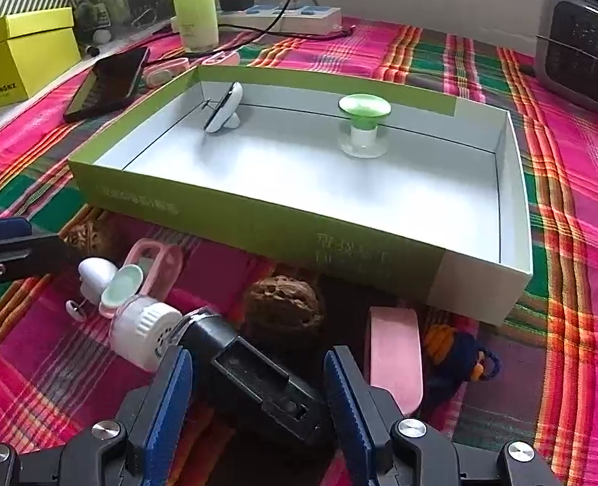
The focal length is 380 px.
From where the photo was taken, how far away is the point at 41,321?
0.508ft

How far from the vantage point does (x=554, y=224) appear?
0.189 m

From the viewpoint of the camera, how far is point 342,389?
96 mm

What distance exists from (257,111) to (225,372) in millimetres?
215

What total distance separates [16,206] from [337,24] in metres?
0.444

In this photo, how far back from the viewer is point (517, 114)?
280mm

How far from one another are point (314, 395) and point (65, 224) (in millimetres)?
184

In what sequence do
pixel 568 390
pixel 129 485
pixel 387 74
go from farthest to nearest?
pixel 387 74, pixel 568 390, pixel 129 485

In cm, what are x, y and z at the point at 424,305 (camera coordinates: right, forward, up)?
(5.5, 15.7, -2.6)

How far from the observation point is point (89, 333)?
0.151m

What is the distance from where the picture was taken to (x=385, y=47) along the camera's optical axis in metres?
0.403

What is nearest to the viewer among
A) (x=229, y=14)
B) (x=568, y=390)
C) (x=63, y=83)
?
(x=568, y=390)

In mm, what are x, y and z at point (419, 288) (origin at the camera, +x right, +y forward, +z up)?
(50, 151, -18)

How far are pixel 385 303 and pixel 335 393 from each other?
63 mm

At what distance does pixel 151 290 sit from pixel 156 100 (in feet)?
0.533

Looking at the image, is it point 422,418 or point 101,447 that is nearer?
point 101,447

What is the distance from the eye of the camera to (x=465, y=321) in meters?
0.151

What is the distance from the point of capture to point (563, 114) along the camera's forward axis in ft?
0.986

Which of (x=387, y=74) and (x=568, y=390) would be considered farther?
(x=387, y=74)

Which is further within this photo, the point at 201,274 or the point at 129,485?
the point at 201,274

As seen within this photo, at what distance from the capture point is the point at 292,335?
0.134 m

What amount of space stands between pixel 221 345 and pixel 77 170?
0.465 feet

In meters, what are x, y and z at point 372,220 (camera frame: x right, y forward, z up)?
(0.038, 0.193, 0.012)
